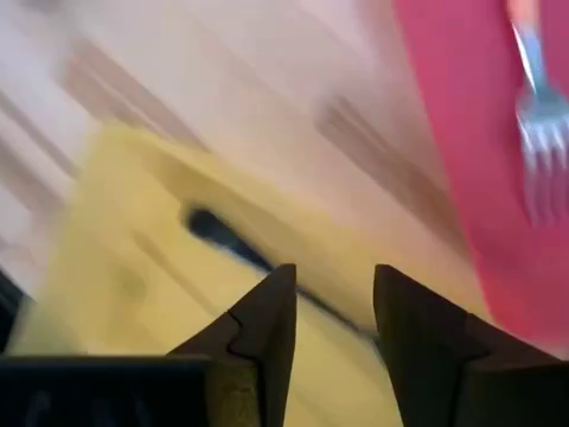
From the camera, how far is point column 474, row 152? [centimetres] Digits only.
20
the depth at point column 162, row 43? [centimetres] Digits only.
24
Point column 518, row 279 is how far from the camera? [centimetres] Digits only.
20
